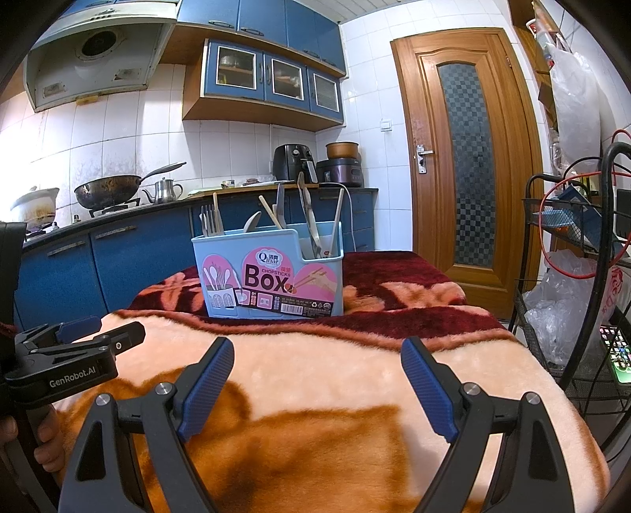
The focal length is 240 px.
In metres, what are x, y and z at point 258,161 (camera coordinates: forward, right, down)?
(1.459, -0.383, -0.747)

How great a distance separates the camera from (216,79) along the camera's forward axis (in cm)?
83.2

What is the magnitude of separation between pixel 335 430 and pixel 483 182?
146.1cm

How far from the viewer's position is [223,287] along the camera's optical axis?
290 mm

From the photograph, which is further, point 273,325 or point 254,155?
point 254,155

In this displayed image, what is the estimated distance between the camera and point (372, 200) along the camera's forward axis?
63.31 inches

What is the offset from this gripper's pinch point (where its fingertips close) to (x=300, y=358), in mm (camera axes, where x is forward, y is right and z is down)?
(81, -16, 41)

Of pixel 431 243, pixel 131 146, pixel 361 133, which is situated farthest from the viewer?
pixel 361 133

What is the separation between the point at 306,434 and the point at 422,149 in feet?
4.928

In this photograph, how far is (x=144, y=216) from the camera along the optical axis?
0.631 m

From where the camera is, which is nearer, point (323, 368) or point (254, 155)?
point (323, 368)

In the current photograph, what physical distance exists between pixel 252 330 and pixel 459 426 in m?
0.239

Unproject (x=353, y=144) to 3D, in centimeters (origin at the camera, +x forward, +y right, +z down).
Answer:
(144.0, 24.8, -86.5)

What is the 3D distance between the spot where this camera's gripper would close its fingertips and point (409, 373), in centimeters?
5.2

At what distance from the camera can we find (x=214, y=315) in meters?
0.310

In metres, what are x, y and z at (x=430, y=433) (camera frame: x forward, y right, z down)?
(0.115, 0.072, 0.100)

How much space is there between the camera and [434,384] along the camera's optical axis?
3.01 inches

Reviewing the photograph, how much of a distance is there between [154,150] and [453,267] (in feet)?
6.073

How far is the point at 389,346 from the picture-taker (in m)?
0.215

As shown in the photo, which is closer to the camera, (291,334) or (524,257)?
(291,334)

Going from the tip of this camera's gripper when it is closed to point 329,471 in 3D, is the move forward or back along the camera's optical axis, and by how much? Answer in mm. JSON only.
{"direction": "back", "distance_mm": 28}

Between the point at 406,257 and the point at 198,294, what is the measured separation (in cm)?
43.0

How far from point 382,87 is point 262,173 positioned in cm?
106.2

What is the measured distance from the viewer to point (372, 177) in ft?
5.205

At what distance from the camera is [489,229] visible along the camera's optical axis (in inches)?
44.23

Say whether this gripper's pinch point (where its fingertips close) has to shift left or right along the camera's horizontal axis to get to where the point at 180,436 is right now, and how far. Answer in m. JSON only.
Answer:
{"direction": "left", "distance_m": 0.042}

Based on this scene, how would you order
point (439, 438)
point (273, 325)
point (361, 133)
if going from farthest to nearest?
1. point (361, 133)
2. point (273, 325)
3. point (439, 438)
